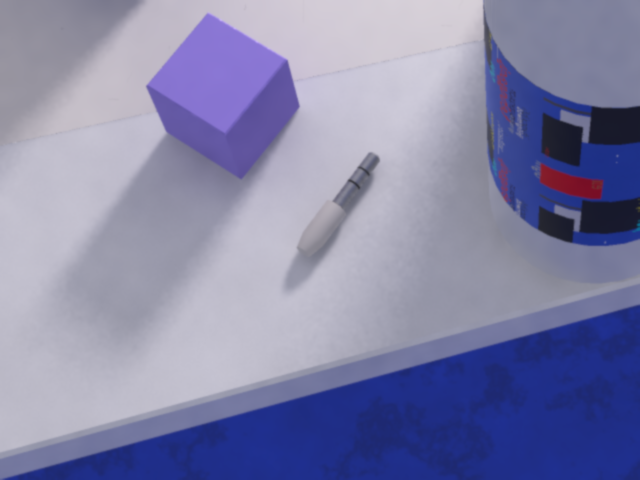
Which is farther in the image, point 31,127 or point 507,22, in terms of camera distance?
point 31,127

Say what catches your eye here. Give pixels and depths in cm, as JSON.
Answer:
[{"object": "plug", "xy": [335, 208], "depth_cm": 65.9}]

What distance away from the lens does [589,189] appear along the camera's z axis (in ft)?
1.839

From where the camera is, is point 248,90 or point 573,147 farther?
point 248,90

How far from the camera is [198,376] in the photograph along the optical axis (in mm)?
647

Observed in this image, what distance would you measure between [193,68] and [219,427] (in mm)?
942

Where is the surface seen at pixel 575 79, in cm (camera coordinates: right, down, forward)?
(8.2, -5.1, 49.1)

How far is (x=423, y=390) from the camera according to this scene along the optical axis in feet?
5.086

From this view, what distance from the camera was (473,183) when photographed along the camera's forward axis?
66.8 centimetres

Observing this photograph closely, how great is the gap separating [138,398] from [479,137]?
18.7cm

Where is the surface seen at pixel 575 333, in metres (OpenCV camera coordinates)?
(0.259, 0.095, 1.556)

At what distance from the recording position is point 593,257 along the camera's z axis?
0.618 meters

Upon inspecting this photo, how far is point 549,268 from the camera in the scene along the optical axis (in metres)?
0.641

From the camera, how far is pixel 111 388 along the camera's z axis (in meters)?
0.649

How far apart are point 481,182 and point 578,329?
3.010 ft

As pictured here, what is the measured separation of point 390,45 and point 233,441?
908mm

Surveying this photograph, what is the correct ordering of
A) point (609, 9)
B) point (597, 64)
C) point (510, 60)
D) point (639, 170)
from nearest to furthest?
point (609, 9) → point (597, 64) → point (510, 60) → point (639, 170)

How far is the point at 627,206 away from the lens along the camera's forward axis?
22.58 inches
